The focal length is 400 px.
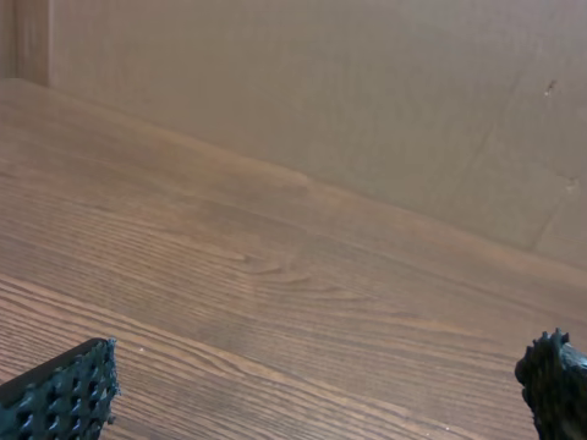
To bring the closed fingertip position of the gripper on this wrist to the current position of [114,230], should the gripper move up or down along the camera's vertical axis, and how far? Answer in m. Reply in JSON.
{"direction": "up", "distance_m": 0.024}

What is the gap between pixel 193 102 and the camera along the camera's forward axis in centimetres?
60.9

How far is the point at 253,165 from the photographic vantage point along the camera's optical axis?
597 mm

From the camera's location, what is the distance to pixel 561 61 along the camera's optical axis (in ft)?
1.639

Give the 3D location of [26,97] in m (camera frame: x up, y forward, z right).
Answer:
(0.181, 0.593, -0.392)

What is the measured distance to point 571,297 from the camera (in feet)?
1.688

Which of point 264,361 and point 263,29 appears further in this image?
point 263,29

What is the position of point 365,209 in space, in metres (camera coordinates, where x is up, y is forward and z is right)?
(0.015, 0.572, 0.104)

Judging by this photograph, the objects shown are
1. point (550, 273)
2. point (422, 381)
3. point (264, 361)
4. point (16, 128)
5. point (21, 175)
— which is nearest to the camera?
point (264, 361)

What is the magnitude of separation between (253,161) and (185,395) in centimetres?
40.3

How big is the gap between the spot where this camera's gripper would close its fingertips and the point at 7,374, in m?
0.240

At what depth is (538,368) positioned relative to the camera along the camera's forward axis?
0.086m

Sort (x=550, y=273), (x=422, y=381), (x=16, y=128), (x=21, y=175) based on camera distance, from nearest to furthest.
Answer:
(x=422, y=381) → (x=21, y=175) → (x=16, y=128) → (x=550, y=273)

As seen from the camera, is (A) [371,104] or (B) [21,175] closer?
(B) [21,175]

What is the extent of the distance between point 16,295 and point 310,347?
0.734 ft

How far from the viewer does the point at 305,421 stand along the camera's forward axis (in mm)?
268

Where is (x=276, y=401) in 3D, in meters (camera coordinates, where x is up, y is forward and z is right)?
(-0.126, 0.275, -0.011)

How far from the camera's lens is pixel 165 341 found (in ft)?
0.967

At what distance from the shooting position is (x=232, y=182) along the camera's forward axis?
534 millimetres

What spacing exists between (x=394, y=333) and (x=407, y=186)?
297 millimetres

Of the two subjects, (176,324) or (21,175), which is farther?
(21,175)

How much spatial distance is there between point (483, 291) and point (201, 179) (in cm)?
37.8

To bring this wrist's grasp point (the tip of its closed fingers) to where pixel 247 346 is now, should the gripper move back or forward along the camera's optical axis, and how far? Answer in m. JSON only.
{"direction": "forward", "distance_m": 0.215}

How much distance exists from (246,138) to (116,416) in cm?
45.1

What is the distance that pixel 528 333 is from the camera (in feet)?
1.382

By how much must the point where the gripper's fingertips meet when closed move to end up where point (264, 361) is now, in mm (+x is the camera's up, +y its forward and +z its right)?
(-73, 206, -24)

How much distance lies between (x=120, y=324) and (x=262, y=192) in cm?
27.4
